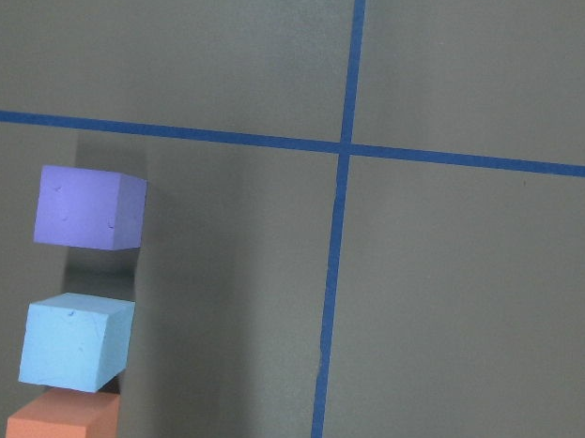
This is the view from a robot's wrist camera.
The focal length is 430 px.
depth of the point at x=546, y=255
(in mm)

That's 390 mm.

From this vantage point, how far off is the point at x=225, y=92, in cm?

It's about 39.4 cm away.

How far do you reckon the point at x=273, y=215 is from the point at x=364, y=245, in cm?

Close to 8.7 cm.

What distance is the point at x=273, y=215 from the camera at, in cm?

I'd say 39.2 cm.

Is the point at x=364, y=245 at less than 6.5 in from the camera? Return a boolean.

false

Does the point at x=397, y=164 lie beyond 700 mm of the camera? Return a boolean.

false

